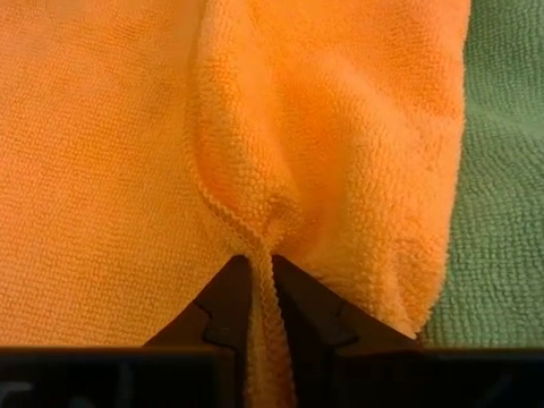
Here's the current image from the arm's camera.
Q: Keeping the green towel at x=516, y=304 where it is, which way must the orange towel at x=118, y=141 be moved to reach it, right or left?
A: Right.
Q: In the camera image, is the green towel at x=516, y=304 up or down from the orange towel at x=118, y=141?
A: Down.
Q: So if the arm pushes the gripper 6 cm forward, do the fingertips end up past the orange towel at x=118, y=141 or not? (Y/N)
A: Y.
